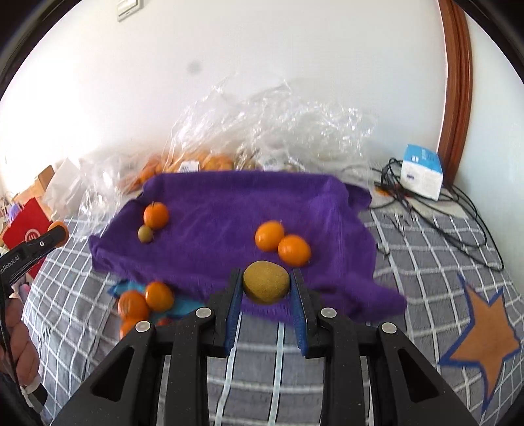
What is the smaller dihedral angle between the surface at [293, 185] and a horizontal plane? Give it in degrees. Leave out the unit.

58

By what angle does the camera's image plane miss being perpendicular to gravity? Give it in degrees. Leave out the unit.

50

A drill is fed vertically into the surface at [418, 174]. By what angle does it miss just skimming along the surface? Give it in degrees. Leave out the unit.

5

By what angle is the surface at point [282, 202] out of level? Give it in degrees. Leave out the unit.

2

